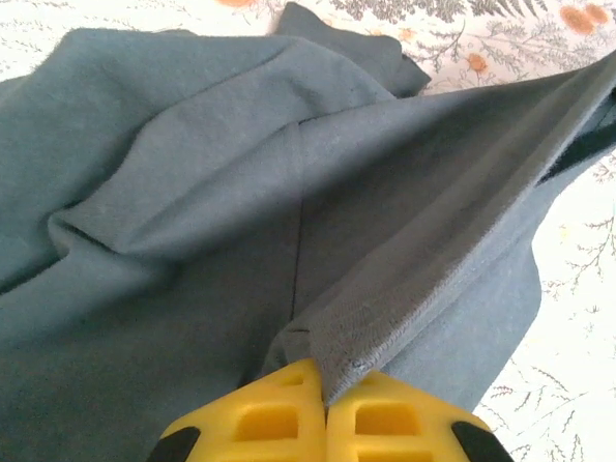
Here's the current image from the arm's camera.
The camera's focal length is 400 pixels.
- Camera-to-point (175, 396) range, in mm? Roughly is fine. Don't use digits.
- One hundred seventy millimetres.
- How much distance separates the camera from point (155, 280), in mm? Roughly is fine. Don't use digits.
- One hundred eighty-one millimetres.
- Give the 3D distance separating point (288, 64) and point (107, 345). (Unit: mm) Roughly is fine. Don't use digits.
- One hundred forty-two millimetres.
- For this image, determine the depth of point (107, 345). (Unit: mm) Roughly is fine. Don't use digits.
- One hundred seventy-two millimetres.
